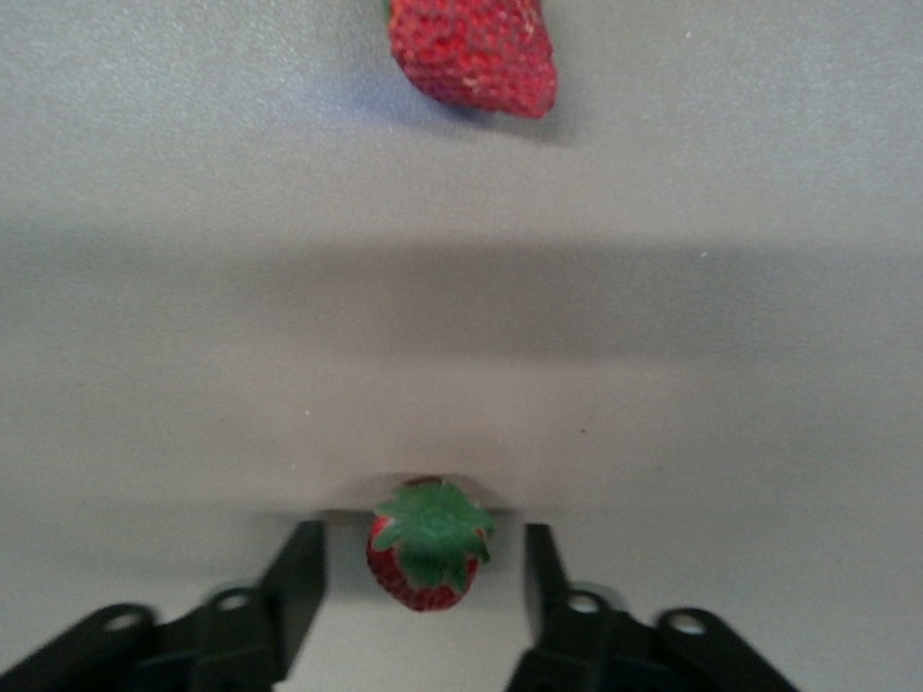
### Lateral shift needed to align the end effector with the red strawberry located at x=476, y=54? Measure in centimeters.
right 1.2cm

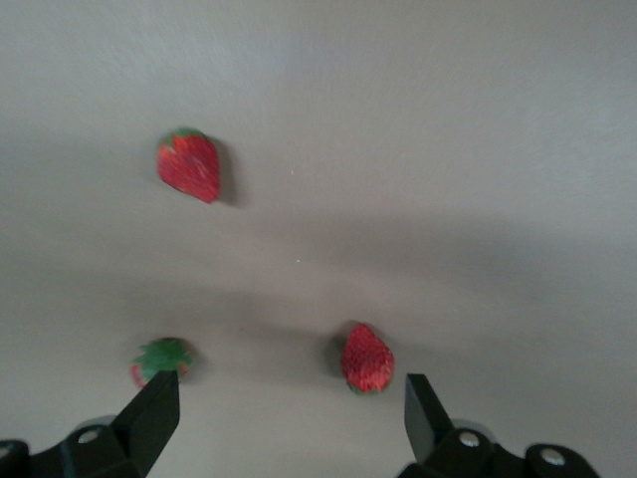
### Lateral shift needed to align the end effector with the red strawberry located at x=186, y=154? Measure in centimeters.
left 5.5cm

